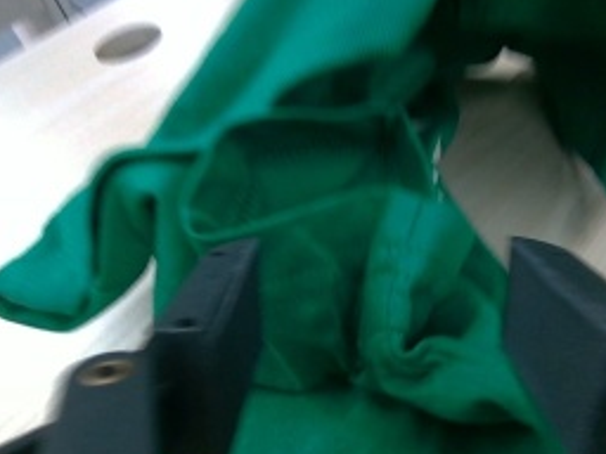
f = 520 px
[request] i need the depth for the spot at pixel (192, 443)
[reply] Roughly 74 millimeters.
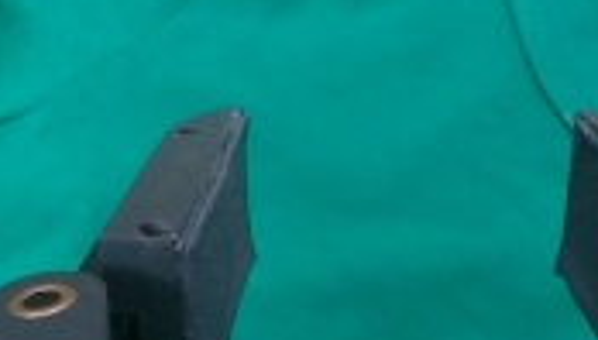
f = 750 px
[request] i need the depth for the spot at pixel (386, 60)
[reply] Roughly 174 millimeters.
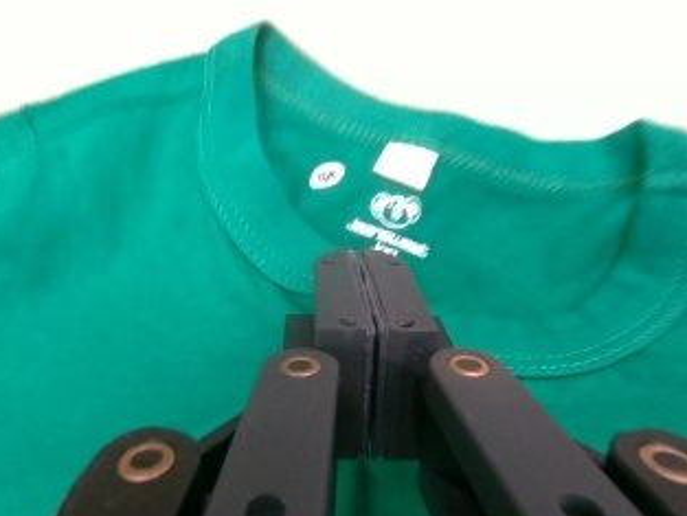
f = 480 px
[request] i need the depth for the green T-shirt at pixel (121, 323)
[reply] Roughly 138 millimeters.
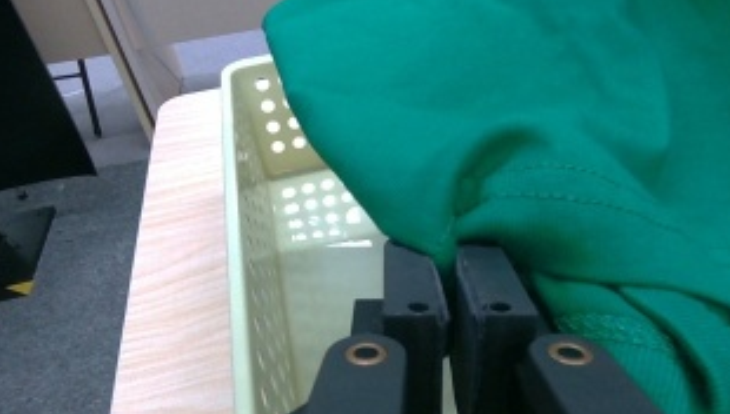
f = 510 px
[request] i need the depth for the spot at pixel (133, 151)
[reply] Roughly 1764 millimeters.
